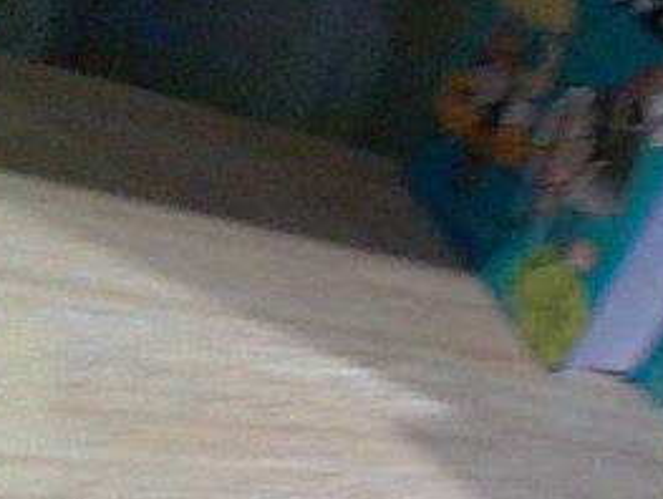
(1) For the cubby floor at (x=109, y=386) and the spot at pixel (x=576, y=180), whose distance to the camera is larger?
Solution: The spot at pixel (x=576, y=180).
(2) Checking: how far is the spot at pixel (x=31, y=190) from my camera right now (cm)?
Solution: Approx. 33.1 cm.
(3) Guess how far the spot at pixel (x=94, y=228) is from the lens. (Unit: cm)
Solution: Approx. 32.2 cm.
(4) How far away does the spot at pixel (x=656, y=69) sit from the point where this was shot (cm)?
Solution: Approx. 32.9 cm.
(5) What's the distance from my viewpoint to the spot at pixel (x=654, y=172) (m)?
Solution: Approx. 0.318 m.
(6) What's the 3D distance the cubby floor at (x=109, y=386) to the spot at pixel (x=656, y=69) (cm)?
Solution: Approx. 20.2 cm.
